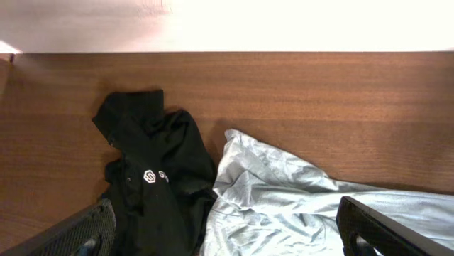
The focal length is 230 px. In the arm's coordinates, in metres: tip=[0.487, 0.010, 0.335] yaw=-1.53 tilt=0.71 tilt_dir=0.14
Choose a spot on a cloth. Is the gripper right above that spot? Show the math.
Cloth: at (272, 217)
Spot straight below the gripper: (240, 193)
Offset right in the picture ≈ 0.052 m
Offset up in the picture ≈ -0.039 m
Picture right, in the arm's axes = (cos(yaw), sin(yaw)) = (cos(-1.53), sin(-1.53)) = (0.041, -0.999)
Picture up, in the arm's axes = (-sin(yaw), cos(yaw)) = (0.999, 0.041)
Move = offset right · picture right + offset up · picture up = 0.052 · (0.041, -0.999) + (-0.039) · (0.999, 0.041) = (-0.037, -0.054) m
Goal = tip + move = (0.487, 0.010) + (-0.037, -0.054) = (0.450, -0.044) m
Length of the move = √((-0.037)² + (-0.054)²) = 0.065 m
Lined up (within 0.02 m)? 0.065 ≥ 0.02, so no
